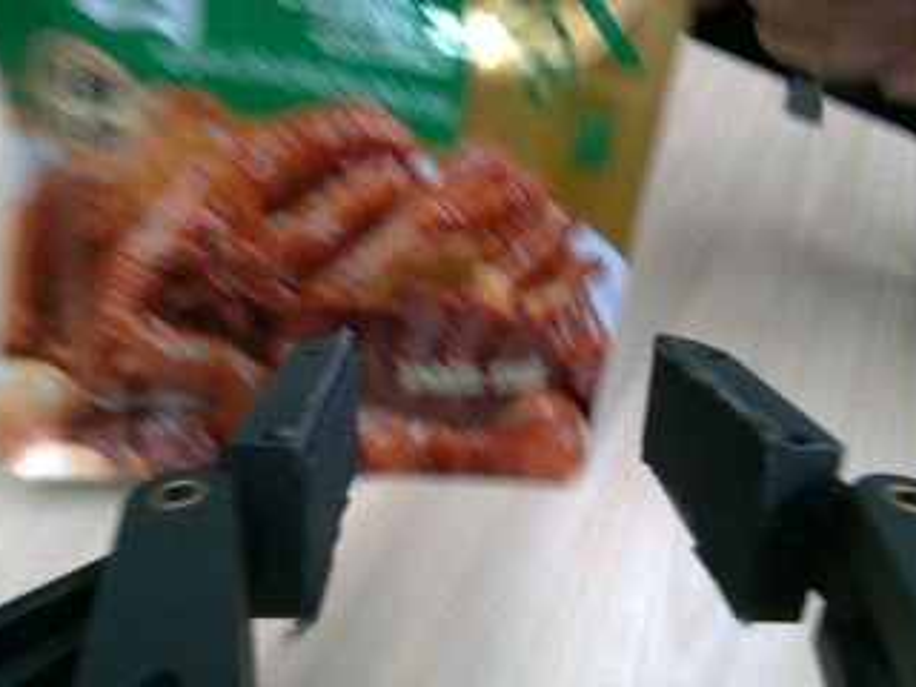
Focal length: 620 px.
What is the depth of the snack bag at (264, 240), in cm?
15.9
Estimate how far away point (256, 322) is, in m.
0.156
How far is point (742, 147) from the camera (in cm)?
33.0
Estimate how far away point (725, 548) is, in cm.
7.9
